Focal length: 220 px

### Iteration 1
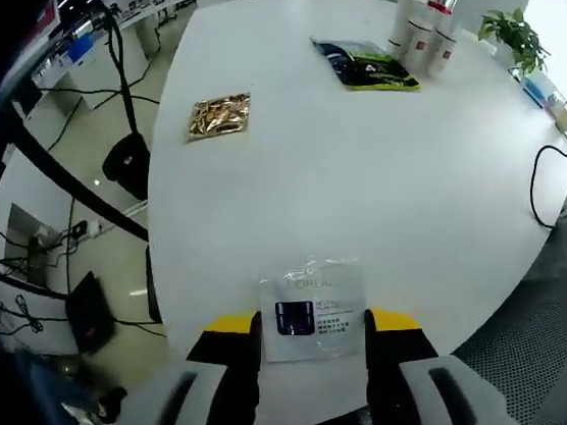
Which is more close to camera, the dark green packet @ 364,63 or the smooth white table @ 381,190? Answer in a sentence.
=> The smooth white table is nearer.

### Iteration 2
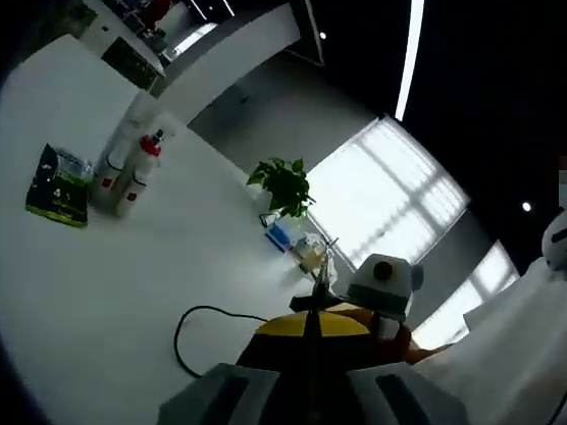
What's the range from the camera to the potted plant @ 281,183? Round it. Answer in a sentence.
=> The depth is 118cm.
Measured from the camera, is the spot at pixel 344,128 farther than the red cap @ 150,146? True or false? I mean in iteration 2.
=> True
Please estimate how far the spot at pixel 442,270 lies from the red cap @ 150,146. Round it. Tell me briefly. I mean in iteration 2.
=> Just about 282cm.
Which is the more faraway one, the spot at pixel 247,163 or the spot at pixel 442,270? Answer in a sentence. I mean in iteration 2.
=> My answer is the spot at pixel 247,163.
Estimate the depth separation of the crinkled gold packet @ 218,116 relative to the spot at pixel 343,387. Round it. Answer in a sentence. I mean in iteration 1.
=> My estimate is 9cm.
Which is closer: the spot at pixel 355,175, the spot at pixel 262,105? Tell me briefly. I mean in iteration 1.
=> the spot at pixel 355,175
